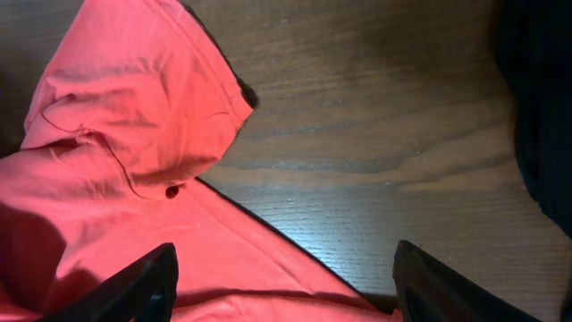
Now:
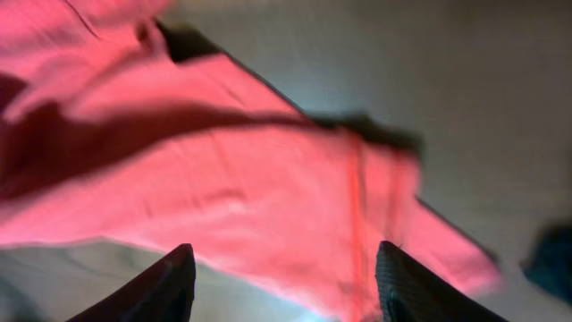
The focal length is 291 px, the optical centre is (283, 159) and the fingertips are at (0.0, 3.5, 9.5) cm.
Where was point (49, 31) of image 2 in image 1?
[99, 187]
